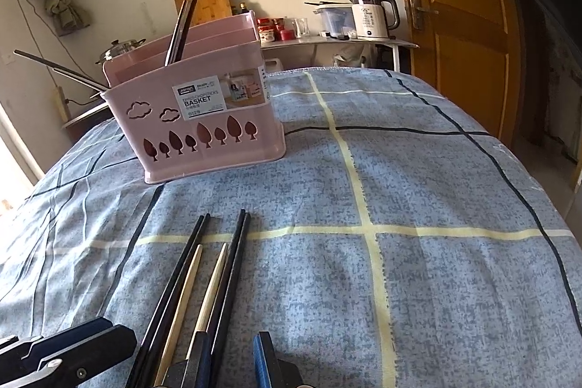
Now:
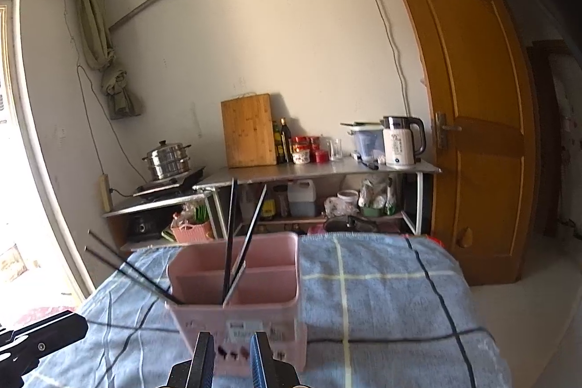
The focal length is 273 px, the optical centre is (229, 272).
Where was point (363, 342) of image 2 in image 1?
[354, 128]
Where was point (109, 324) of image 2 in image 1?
[58, 186]
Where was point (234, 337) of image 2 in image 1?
[186, 109]
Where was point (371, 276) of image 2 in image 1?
[351, 91]
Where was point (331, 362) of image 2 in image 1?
[318, 142]
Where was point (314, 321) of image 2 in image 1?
[290, 118]
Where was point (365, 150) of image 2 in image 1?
[334, 27]
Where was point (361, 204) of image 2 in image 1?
hidden
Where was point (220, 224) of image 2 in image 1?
hidden
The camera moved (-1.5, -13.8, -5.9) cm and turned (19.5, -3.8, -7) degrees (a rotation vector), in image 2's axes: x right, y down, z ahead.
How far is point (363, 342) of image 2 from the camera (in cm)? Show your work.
Match in image 1: (354, 128)
Lens distortion: too large to triangulate
Depth by eye ~ 31.4 cm
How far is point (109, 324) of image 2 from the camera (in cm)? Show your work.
Match in image 1: (58, 186)
Lens distortion: too large to triangulate
Depth by eye ~ 47.4 cm
